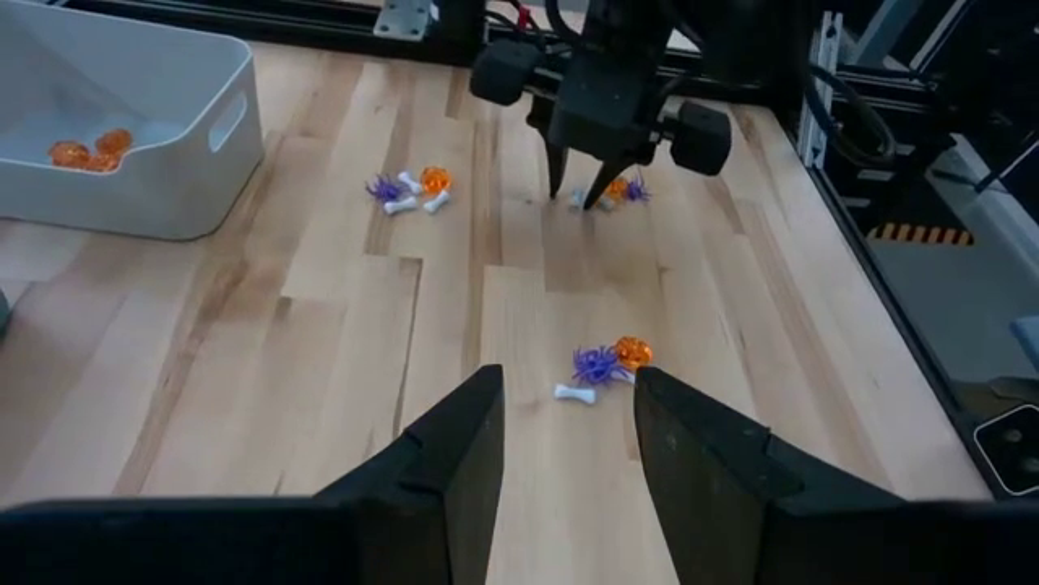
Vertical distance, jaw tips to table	7.3 inches
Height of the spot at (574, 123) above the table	4.2 inches
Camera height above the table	11.0 inches
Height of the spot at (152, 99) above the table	1.0 inches
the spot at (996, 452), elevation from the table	0.8 inches
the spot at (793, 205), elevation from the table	0.0 inches
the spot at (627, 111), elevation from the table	4.7 inches
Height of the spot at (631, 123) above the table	4.6 inches
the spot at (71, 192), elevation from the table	1.5 inches
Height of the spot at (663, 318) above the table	0.0 inches
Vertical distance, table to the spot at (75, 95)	0.7 inches
